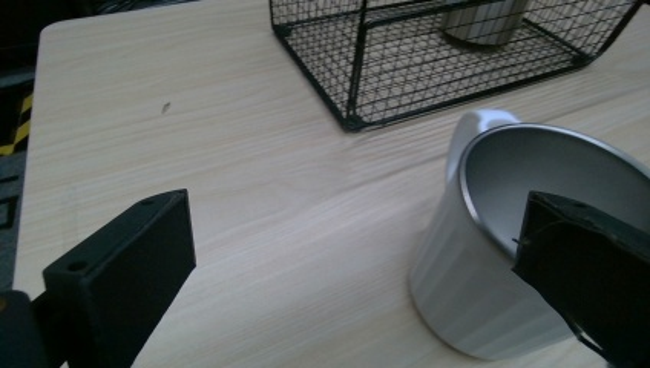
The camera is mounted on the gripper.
How far is the spot at (x=387, y=348) located from the spot at (x=181, y=36)?
[A] 39.4 cm
[B] 62.0 cm
A
How far back from the lens is the spot at (x=264, y=146)?
[A] 28.3 cm
[B] 14.4 cm
[C] 7.3 cm
[D] 55.6 cm
A
Give me the range from the camera to the spot at (x=264, y=305).
[A] 14.2 cm
[B] 9.9 cm
[C] 28.9 cm
[D] 20.3 cm
D
checking depth order, the spot at (x=391, y=177) or the spot at (x=181, y=36) nearer the camera?
[A] the spot at (x=391, y=177)
[B] the spot at (x=181, y=36)
A
Can you tell me which is farther away, the spot at (x=387, y=348) or the spot at (x=442, y=224)?
[A] the spot at (x=387, y=348)
[B] the spot at (x=442, y=224)
A
How much distance lies between the spot at (x=264, y=305) and the spot at (x=264, y=146), point to point?
[A] 8.0 cm
[B] 13.4 cm
B
is the camera less than 60 cm away from the spot at (x=356, y=216)
[A] No
[B] Yes
B
Between the spot at (x=356, y=216) and the spot at (x=442, y=224), how far is it?
[A] 9.8 cm
[B] 5.5 cm
[C] 1.8 cm
[D] 3.1 cm
A
